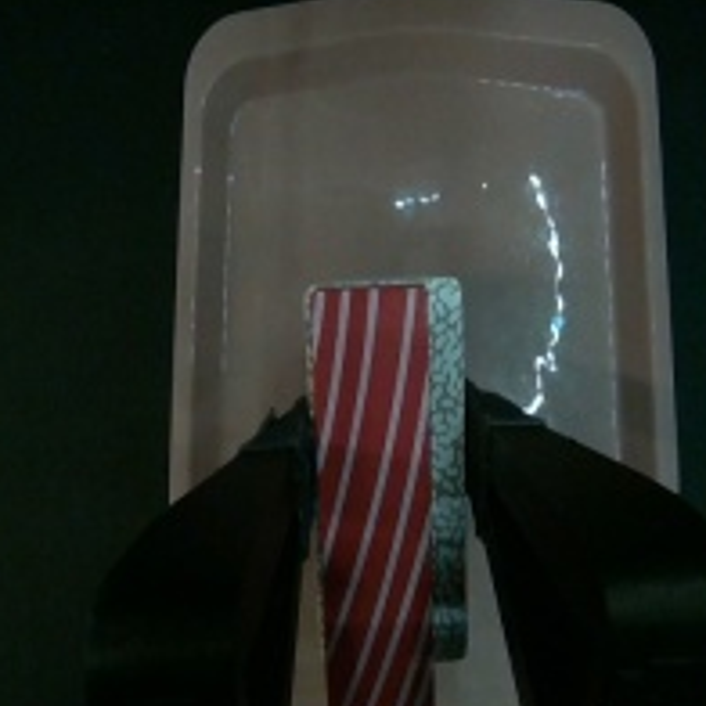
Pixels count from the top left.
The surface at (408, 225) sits 19.0 cm from the camera.
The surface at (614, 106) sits 18.7 cm from the camera.
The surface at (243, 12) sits 19.3 cm from the camera.
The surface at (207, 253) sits 18.9 cm from the camera.
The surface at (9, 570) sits 18.9 cm from the camera.
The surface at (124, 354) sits 19.4 cm from the camera.
